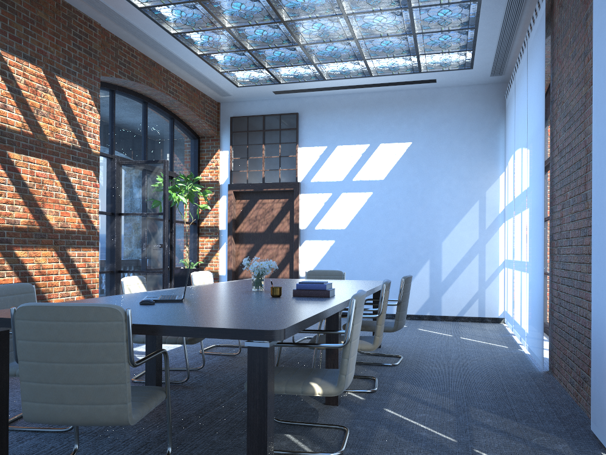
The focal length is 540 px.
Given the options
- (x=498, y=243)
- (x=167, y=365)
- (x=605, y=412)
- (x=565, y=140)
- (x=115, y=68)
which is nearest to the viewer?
(x=167, y=365)

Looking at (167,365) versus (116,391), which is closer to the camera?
(116,391)

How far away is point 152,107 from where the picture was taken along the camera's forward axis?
8.94 meters

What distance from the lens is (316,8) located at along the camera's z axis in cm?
643

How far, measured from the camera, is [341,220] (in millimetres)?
9669

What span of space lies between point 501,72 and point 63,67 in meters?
6.30

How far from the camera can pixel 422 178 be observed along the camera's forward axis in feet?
30.6

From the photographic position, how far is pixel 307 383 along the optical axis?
306 centimetres

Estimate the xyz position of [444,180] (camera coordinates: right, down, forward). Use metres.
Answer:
(2.41, -0.80, 9.23)

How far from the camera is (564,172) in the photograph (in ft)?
15.4

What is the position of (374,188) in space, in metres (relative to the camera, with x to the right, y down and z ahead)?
(1.27, -0.69, 9.54)

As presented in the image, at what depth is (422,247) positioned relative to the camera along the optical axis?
928 centimetres

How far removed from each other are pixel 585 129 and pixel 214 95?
23.4 ft

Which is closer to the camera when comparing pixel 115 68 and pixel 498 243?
pixel 115 68

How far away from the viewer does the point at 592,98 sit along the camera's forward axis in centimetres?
380

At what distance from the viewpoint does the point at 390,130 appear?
9518 millimetres

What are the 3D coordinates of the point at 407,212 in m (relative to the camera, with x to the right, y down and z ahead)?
(1.82, -0.25, 9.37)

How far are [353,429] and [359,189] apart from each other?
6506 mm

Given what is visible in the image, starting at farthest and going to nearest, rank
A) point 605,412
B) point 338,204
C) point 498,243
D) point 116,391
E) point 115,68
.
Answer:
point 338,204, point 498,243, point 115,68, point 605,412, point 116,391

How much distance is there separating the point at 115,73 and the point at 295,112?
3630mm

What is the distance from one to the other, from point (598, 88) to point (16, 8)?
5.38m

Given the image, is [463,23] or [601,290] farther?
[463,23]

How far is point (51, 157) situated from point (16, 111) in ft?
2.06
